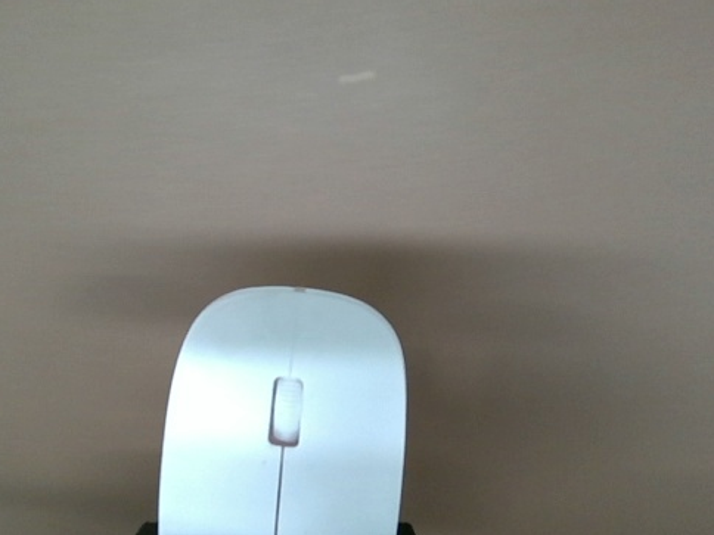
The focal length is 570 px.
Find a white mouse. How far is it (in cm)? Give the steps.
Position in the image: (285, 438)
Edge pixels: (162, 475), (400, 495)
Size in pixels = √((400 - 162)² + (495 - 475)²) = 239 px
Real size ≈ 5.7 cm
Depth = focal length × real size / size in pixels = 570 × 5.7 / 239 = 13.6 cm
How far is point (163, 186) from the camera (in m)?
0.19
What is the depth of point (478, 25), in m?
0.18
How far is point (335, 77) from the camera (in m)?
0.18
